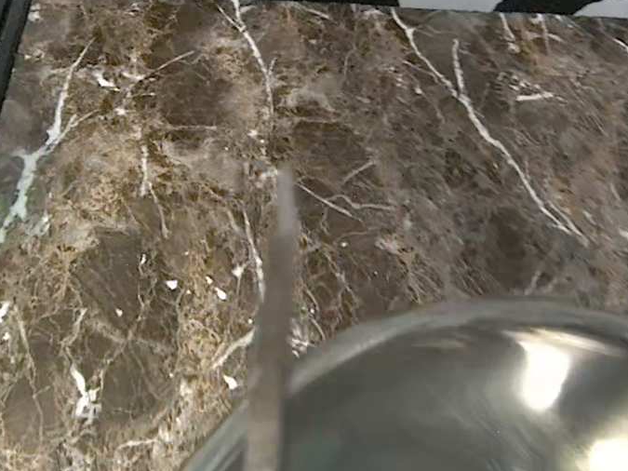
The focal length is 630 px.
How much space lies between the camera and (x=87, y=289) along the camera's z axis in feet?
1.22

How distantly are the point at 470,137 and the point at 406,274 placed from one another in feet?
0.51

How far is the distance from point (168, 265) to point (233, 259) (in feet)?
0.14

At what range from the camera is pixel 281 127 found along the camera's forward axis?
1.609ft

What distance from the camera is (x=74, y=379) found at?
34.0 cm

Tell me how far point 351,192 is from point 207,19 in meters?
0.23

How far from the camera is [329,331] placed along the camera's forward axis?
391mm

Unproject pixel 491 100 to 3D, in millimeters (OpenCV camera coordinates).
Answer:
(153, -113, 564)

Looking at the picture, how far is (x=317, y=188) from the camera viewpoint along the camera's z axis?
460mm

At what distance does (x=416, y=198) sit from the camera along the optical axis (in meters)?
0.47

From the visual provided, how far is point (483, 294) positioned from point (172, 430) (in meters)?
0.22

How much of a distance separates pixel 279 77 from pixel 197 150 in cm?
11.3

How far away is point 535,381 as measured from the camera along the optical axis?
0.705 feet

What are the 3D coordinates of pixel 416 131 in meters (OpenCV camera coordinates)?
(0.081, -0.081, 0.519)

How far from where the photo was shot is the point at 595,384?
21.5 centimetres

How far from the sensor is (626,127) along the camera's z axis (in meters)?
0.58

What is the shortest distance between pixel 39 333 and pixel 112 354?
44 mm

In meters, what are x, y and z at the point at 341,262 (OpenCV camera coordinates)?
(0.016, 0.014, 0.425)
